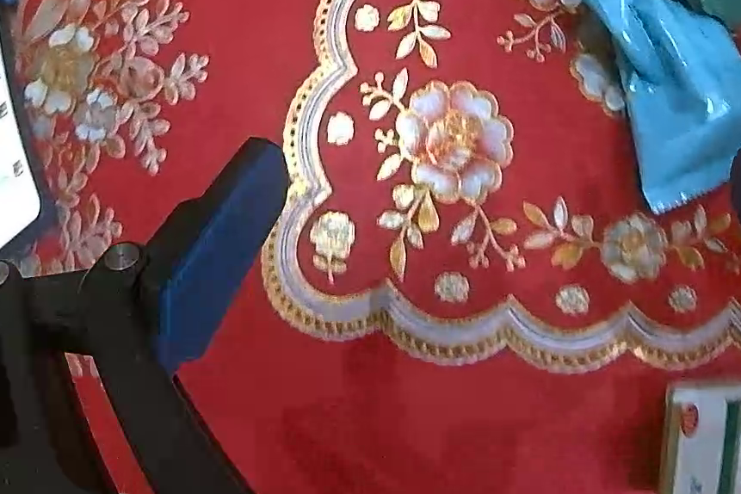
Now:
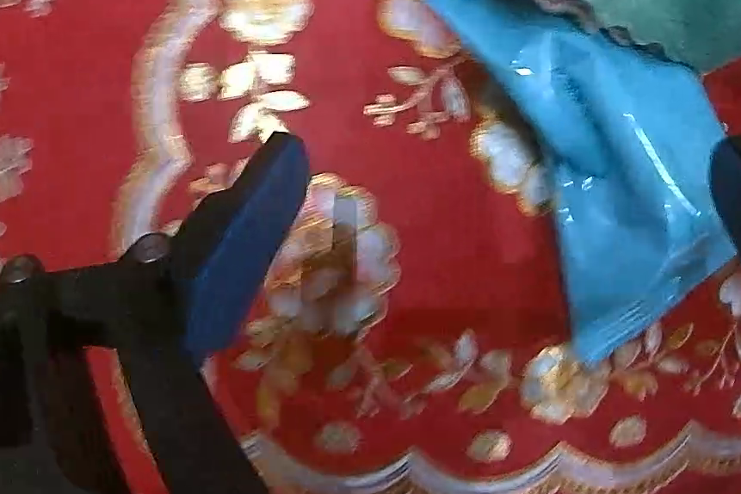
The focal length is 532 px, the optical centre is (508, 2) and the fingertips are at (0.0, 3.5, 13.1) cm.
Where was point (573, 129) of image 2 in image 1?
[642, 45]
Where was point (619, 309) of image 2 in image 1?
[676, 181]
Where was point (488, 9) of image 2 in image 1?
out of view
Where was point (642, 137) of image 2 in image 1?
[690, 56]
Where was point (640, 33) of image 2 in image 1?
out of view
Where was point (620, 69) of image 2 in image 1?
[673, 12]
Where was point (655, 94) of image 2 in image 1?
[697, 32]
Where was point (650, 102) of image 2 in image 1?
[694, 36]
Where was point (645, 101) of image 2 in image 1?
[691, 35]
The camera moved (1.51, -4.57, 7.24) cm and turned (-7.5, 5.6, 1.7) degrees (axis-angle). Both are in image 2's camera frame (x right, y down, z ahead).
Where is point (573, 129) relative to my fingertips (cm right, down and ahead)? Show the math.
In image 1: (642, 45)
Lens distortion: small
Without the rotation = (642, 45) rotated by (7.5, -5.6, -1.7) degrees = (588, -28)
Disparity in y = -28 - 129 = -157 px
Pixels from centre = -28 - 2 = -30 px
Depth = (focal length * move down - pixels from centre * move ahead) / disparity = (532 * (-4.57) - (-30) * 7.24) / (-157) = (-2431.24 - (-217.2)) / (-157) = -2214.04 / (-157) = 14.1 cm
Right of the camera ≈ 1.8 cm
Down from the camera ≈ 3.5 cm
From the fingertips = (right, down, depth) - fingertips = (1.8, 3.5, 14.1) - (0.0, 3.5, 13.1) = (1.8, 0.0, 1.0) cm
If I closed now, would that point be between the fingertips? maybe
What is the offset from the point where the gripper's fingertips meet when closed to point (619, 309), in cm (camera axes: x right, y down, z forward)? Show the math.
In image 1: (676, 181)
Lens distortion: too large to triangulate
Depth ≈ 12.3 cm
Right of the camera ≈ 2.9 cm
Down from the camera ≈ 8.2 cm
From the fingertips = (right, down, depth) - fingertips = (2.9, 8.2, 12.3) - (0.0, 3.5, 13.1) = (2.9, 4.7, -0.8) cm
If I closed now, would that point be between the fingertips? no
